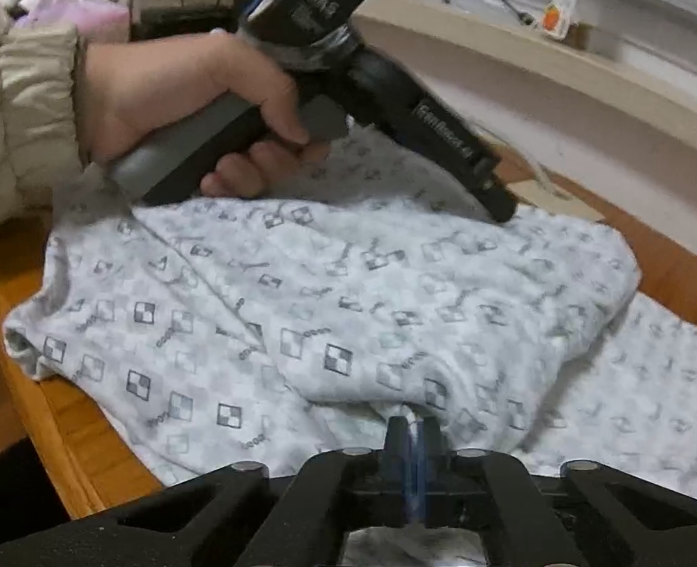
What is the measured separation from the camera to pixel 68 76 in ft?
0.67

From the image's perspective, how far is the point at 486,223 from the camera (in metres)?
0.28

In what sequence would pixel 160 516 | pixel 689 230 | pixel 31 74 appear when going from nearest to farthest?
1. pixel 160 516
2. pixel 31 74
3. pixel 689 230

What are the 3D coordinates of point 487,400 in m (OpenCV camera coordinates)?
(0.048, 0.041, 0.172)

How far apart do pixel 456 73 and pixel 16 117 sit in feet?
1.28

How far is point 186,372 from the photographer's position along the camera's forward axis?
0.579 ft

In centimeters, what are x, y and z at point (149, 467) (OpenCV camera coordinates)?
(-6.7, 5.9, 15.3)

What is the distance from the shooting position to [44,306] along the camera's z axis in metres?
0.19

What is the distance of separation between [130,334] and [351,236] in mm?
118

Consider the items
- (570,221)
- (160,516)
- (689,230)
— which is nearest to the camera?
(160,516)

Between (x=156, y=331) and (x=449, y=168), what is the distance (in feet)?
0.50

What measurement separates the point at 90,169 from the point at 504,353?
25.4cm

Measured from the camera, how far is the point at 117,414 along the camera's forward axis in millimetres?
163

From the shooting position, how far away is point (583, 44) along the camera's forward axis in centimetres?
39.3

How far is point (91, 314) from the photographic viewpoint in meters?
0.19

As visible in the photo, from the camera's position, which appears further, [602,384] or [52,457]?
[602,384]

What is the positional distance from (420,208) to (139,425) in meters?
0.19

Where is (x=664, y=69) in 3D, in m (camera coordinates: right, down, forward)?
(0.285, -0.204, 0.381)

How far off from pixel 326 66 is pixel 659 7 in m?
0.34

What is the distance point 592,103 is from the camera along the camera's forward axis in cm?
37.2

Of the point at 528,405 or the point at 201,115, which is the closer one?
the point at 528,405

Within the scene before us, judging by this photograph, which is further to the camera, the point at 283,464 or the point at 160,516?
the point at 283,464

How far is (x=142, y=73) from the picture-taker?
0.700ft
